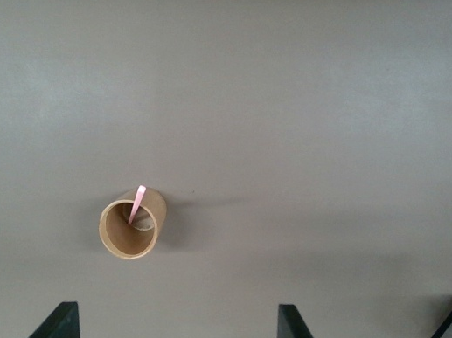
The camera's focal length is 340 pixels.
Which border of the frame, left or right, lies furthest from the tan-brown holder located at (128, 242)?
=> Right.
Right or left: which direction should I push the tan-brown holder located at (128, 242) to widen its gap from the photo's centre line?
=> Left.
